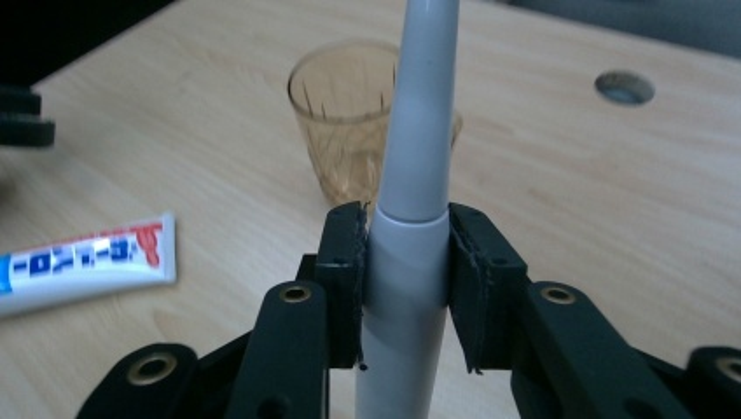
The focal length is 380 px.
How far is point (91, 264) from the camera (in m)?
0.258
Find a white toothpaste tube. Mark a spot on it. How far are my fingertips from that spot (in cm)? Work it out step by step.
Where the fingertips would meet: at (399, 231), depth: about 11.2 cm
White toothpaste tube: at (116, 259), depth: about 26.2 cm
Ahead = object depth - fingertip depth = 26.2 - 11.2 = 15.0 cm
Right of the fingertips: about -18.5 cm
Down from the fingertips: about 2.8 cm
Straight-line distance = sqrt(ahead^2 + right^2 + down^2) = sqrt(15.0^2 + (-18.5)^2 + 2.8^2) = 24.0 cm
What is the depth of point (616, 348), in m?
0.056
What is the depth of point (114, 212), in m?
0.316
